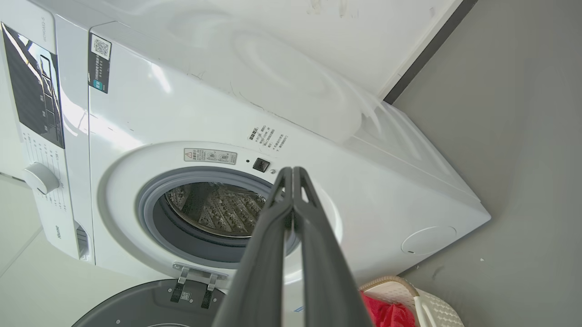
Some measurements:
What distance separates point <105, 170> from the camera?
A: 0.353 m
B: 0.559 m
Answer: A
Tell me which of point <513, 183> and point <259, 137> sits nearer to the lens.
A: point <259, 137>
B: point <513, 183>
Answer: A
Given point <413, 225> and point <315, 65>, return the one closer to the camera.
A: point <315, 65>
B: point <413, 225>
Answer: B
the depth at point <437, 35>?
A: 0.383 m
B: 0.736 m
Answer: B
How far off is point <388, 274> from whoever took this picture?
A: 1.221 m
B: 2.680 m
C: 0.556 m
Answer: C
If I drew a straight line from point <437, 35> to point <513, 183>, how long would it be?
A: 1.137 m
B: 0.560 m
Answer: B
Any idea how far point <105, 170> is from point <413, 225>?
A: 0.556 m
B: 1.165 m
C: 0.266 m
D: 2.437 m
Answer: A
